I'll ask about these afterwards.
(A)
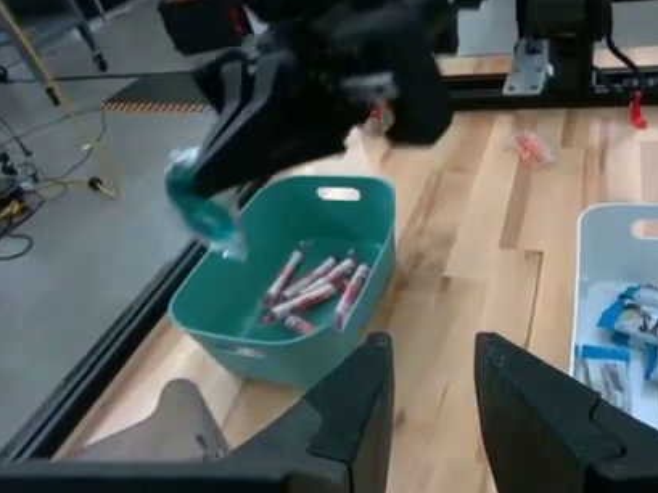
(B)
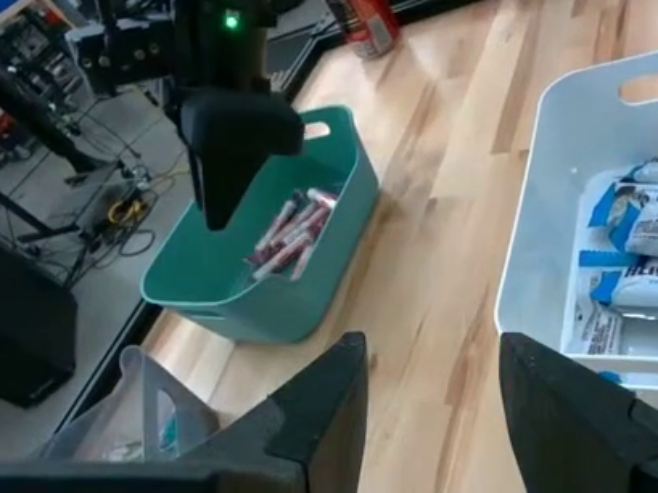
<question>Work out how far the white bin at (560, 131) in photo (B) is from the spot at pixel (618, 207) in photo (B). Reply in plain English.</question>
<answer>Around 2.4 in, point to point.</answer>
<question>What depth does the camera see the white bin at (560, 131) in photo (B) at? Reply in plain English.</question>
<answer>I'd say 12.3 in.</answer>
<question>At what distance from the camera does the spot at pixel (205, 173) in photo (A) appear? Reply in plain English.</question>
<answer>Close to 10.3 in.</answer>
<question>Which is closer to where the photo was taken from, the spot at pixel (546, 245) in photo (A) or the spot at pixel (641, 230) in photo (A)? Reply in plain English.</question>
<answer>The spot at pixel (641, 230) in photo (A) sits closer.</answer>
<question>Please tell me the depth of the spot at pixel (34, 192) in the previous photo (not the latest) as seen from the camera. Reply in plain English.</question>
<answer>119.7 in or so.</answer>
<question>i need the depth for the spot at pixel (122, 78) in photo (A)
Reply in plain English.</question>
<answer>Approximately 163.8 in.</answer>
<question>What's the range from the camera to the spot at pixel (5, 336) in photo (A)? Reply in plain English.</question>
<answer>The depth is 82.4 in.</answer>
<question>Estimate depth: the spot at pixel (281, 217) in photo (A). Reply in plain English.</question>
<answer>Roughly 21.4 in.</answer>
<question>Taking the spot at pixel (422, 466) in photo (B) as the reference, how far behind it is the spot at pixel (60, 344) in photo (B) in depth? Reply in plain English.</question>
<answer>83.3 in behind.</answer>
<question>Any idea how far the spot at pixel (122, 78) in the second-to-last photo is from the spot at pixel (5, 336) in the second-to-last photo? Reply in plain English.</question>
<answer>I'd say 104.2 in.</answer>
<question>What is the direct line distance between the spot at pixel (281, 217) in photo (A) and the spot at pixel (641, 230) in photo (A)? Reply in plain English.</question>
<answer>Straight line: 13.1 in.</answer>
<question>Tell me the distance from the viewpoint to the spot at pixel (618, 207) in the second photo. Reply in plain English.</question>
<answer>The camera is 11.4 in from the spot at pixel (618, 207) in the second photo.</answer>
